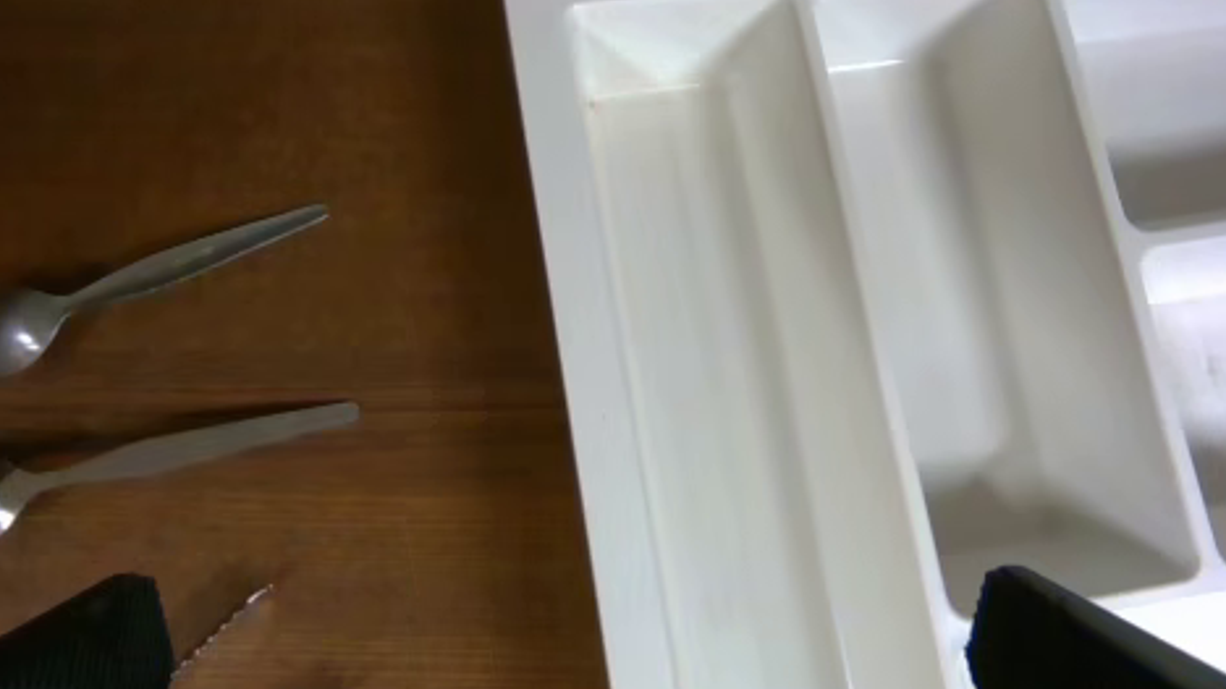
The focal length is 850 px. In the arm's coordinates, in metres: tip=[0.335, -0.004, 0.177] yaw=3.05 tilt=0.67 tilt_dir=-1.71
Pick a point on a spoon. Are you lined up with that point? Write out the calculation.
Spoon: pixel (6, 336)
Where the gripper would land, going straight down: (548, 541)
Gap right in the image ≈ -0.176 m
Gap up in the image ≈ 0.062 m
Image right, in the arm's axes = (cos(yaw), sin(yaw)) = (cos(3.05), sin(3.05)) = (-0.996, 0.091)
Image up, in the arm's axes = (-sin(yaw), cos(yaw)) = (-0.091, -0.996)
Move = gap right × image right + gap up × image up = -0.176 × (-0.996, 0.091) + 0.062 × (-0.091, -0.996) = (0.170, -0.078) m
Goal = tip + move = (0.335, -0.004) + (0.170, -0.078) = (0.505, -0.082) m
Distance to move = √(0.170² + (-0.078)²) = 0.187 m
Lined up (within 0.02 m)? 0.187 ≥ 0.02, so no
